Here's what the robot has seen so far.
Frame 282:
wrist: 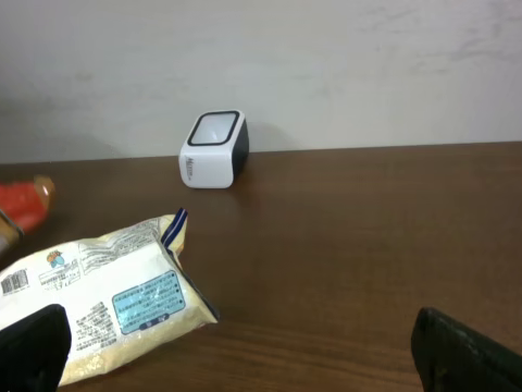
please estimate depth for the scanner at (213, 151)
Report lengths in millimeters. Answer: 536
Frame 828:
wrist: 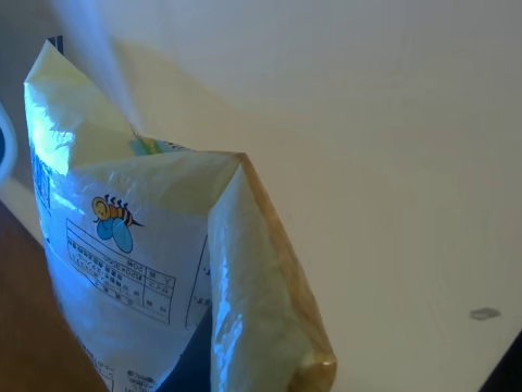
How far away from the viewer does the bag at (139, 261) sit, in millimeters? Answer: 109
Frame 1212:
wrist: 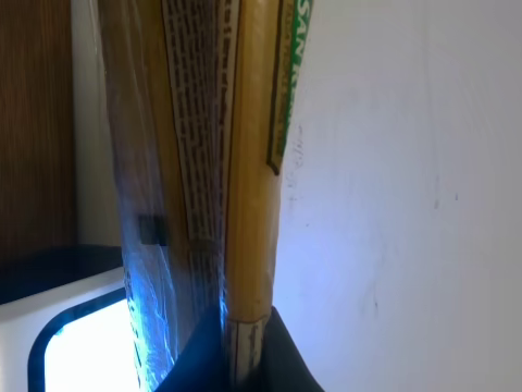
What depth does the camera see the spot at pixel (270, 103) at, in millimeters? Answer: 68
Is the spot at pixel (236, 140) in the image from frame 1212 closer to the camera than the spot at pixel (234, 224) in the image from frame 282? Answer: yes
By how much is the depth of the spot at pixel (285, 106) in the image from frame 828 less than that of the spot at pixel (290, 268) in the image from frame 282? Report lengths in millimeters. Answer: 191
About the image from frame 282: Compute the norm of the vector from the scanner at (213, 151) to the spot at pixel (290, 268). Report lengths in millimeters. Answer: 236
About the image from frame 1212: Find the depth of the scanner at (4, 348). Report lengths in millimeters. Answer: 118
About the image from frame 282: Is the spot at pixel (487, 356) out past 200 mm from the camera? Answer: no
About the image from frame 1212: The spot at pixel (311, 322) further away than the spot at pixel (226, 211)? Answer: yes
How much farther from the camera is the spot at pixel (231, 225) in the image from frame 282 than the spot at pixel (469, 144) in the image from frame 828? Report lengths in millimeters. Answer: 268
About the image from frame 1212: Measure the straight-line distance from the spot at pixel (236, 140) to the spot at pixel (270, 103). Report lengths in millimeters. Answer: 10
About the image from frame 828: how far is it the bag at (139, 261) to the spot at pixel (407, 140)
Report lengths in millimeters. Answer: 157
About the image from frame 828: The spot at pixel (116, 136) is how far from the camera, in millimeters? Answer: 122
